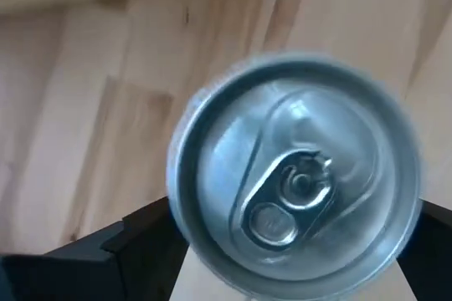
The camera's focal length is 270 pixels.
Query: Compute the distance between the fingertips and the silver can. [centimetres] Leave out the unit.
Result: 3.9
